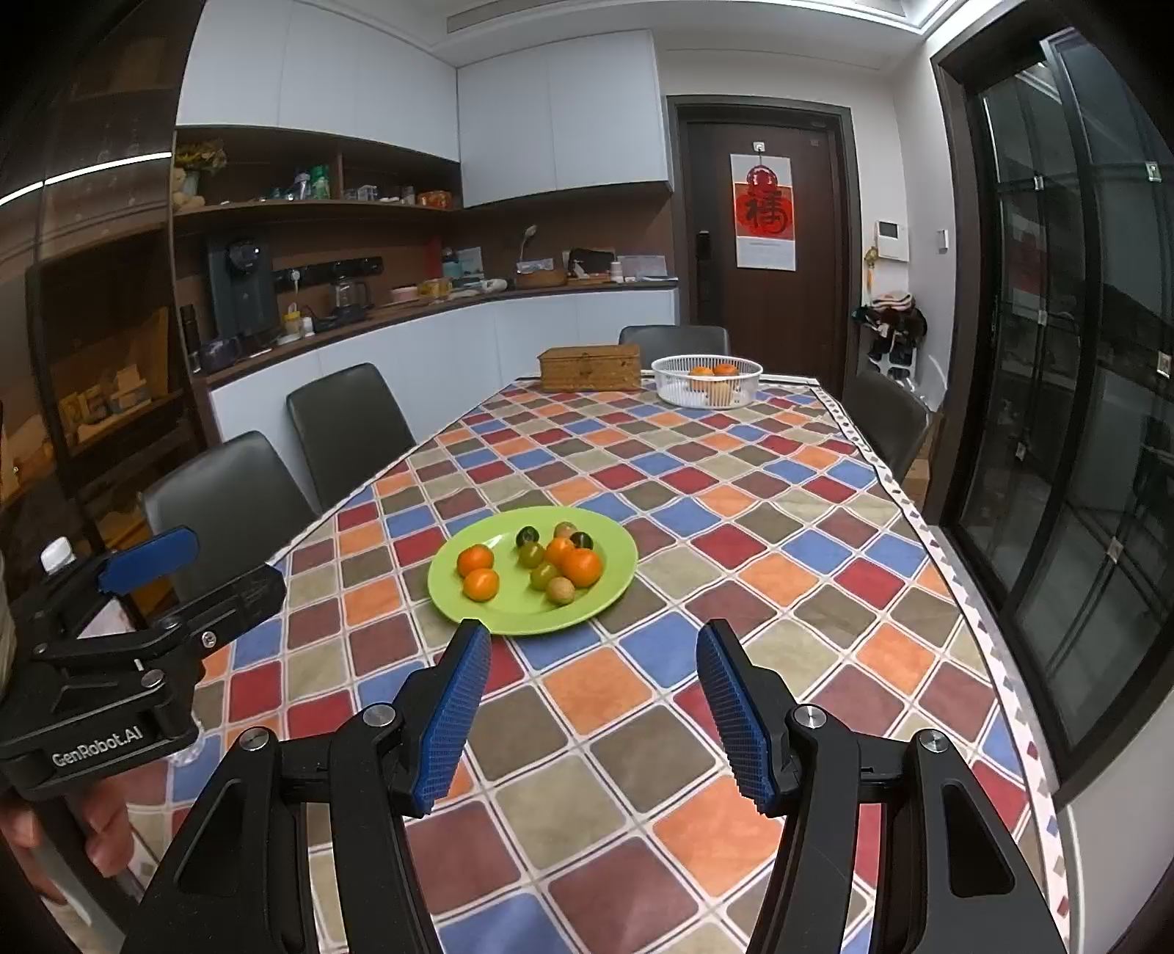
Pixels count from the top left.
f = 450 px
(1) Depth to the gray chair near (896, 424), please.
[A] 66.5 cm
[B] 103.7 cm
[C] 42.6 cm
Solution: [A] 66.5 cm
